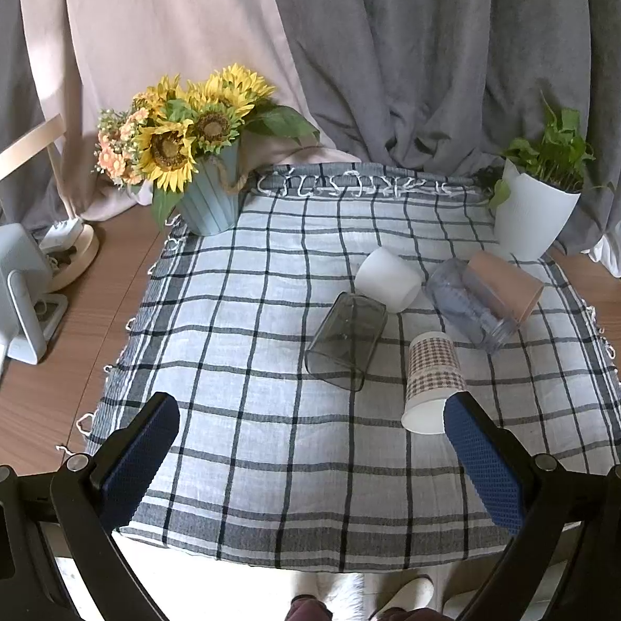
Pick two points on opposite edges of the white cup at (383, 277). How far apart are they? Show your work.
Real size ≈ 7.7 cm
Edge pixels: (362, 264), (415, 298)
Size in pixels = √((415 - 362)² + (298 - 264)²) = 63 px
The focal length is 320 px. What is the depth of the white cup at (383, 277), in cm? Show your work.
Distance = focal length × real size / size in pixels = 320 × 7.7 / 63 = 39.1 cm
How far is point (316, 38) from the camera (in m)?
0.388
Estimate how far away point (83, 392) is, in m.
0.345
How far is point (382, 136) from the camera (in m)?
0.516
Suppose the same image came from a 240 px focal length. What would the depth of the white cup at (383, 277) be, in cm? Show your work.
Distance = focal length × real size / size in pixels = 240 × 7.7 / 63 = 29.3 cm
